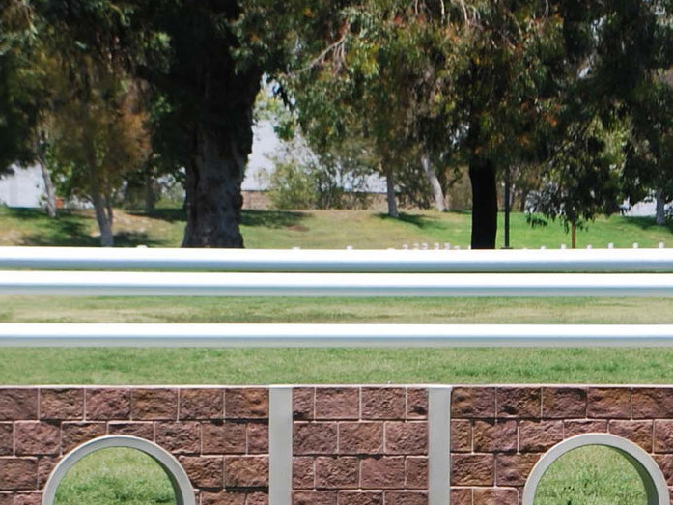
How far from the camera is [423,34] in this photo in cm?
4595

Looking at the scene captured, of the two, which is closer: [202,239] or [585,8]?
[585,8]

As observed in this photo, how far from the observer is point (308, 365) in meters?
26.7

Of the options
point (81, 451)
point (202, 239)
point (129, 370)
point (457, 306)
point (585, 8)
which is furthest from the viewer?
point (202, 239)

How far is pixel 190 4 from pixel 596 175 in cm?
979

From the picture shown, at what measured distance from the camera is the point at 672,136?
5814 centimetres

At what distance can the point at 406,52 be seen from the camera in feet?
150

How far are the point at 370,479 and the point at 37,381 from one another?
12702 mm

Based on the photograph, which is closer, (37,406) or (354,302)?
(37,406)

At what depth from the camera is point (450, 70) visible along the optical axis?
46.8 meters

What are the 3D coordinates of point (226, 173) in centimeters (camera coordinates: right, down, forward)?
(-286, -206, 6992)

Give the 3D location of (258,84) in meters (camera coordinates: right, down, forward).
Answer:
(-1.93, -4.16, 66.55)

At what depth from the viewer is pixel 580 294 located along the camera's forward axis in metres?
12.1

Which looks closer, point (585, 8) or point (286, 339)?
point (286, 339)

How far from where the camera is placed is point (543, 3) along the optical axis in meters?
50.6

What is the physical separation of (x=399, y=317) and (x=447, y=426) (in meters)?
26.9

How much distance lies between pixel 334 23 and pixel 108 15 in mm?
6092

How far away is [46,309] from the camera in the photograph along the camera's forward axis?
142 feet

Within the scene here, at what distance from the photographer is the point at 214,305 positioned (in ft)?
145

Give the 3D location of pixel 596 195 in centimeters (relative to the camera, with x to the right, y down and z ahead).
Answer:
(575, -126, 5946)

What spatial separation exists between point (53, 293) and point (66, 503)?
5.28ft

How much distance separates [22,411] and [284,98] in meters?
47.0

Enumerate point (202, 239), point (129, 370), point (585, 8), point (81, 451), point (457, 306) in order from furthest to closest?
point (202, 239)
point (585, 8)
point (457, 306)
point (129, 370)
point (81, 451)
